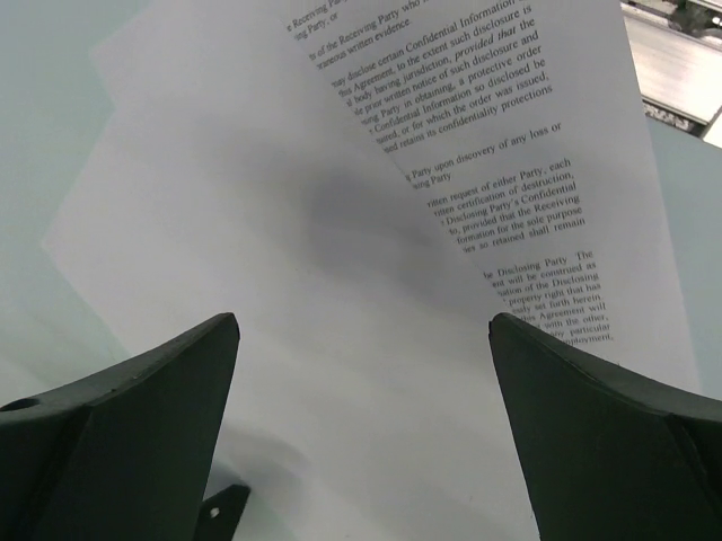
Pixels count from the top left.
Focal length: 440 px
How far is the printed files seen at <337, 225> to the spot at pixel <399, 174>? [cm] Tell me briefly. I'd say 3.9 cm.
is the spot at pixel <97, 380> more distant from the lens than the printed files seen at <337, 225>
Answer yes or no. No
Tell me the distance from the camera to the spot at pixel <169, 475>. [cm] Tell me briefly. Close to 9.9 cm.
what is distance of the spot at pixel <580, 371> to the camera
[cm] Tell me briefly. Around 9.2 cm.
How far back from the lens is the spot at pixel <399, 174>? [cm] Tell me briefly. Approximately 18.6 cm.
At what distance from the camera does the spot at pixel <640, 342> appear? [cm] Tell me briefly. 17.6 cm, roughly.
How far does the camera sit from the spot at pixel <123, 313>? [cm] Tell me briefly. I'd say 28.1 cm.
